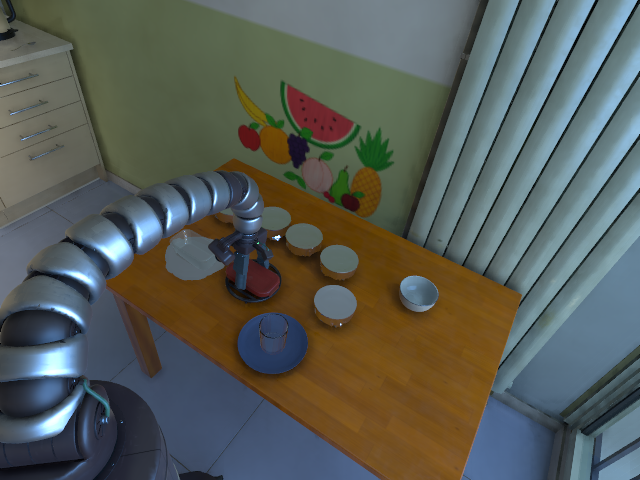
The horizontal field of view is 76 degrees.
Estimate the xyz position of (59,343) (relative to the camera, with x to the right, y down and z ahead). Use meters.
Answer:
(-0.351, 0.140, 0.556)

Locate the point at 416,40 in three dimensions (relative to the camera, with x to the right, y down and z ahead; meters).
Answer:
(0.297, -0.614, 1.271)

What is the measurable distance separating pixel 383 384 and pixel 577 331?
34.49 inches

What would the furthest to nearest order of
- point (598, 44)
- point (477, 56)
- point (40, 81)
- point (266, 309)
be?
point (40, 81), point (266, 309), point (477, 56), point (598, 44)

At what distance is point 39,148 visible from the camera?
232.7cm

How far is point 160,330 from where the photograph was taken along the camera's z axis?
2.034m

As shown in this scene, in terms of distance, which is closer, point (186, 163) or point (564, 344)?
point (564, 344)

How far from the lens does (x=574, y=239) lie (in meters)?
1.253

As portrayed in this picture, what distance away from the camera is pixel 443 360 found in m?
1.212

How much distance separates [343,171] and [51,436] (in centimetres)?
136.0

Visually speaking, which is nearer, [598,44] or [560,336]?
[598,44]

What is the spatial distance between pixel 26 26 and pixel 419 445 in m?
2.825

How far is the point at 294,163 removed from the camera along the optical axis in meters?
1.831

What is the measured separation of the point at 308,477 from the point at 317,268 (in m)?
0.865

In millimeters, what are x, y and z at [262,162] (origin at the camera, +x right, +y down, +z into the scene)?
(-270, -364, 1938)

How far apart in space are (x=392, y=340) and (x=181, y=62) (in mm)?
1520

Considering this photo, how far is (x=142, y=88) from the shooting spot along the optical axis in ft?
6.929

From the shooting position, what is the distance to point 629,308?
137.7 centimetres

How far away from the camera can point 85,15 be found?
203.7 centimetres

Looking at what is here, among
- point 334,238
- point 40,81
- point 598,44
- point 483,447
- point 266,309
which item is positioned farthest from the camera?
point 40,81

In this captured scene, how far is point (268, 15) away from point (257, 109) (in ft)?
1.259

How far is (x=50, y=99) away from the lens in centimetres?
226.1
